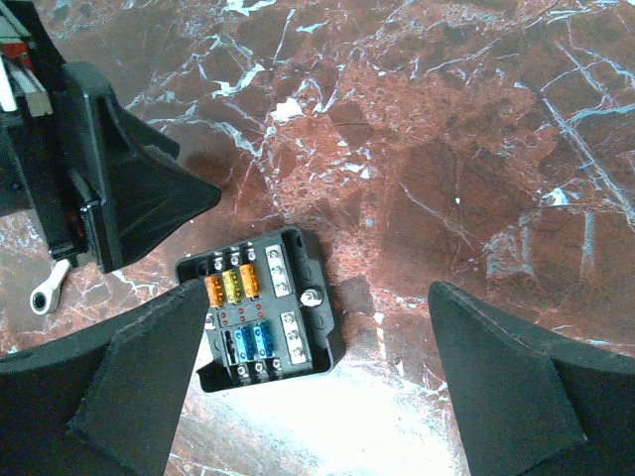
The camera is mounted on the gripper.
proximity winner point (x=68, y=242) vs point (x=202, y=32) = point (x=68, y=242)
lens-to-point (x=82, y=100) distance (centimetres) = 13.9
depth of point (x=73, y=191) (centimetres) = 17.5
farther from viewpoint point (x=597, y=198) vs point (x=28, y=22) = point (x=597, y=198)
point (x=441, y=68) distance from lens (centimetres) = 23.1
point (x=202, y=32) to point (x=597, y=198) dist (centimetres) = 27.7
